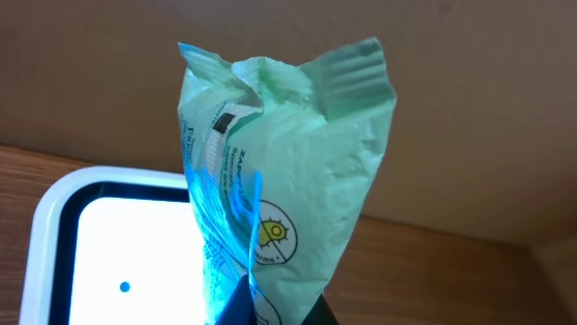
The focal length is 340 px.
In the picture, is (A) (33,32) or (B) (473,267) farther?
(B) (473,267)

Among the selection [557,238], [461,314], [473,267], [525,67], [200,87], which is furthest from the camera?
[557,238]

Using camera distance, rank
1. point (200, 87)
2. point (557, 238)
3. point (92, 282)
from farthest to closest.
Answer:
point (557, 238)
point (92, 282)
point (200, 87)

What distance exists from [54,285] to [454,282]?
46.4cm

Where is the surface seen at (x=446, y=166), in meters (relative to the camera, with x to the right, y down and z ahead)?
(0.153, 0.004, 0.329)

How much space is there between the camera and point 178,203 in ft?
0.507

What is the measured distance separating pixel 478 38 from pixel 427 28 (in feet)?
0.124

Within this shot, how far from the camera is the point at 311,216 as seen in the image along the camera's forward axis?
0.062 meters

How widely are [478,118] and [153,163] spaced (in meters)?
0.257

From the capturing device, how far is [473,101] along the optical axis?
0.830ft

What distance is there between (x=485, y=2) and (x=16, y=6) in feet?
0.754

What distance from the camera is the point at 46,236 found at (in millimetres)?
117

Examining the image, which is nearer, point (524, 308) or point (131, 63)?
point (131, 63)

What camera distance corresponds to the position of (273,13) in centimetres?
16.8

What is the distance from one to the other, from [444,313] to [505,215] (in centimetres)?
19.2

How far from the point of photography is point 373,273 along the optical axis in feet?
1.162

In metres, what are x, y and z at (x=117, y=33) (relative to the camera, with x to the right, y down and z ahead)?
(-0.084, -0.063, 0.162)

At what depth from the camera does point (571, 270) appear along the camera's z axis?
65.3cm

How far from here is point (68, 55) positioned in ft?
0.546

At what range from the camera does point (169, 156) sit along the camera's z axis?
246 millimetres

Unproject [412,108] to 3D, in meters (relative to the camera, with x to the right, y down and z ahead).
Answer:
(0.090, -0.040, 0.248)

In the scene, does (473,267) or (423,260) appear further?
(473,267)

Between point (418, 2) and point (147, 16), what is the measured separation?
13.7 cm
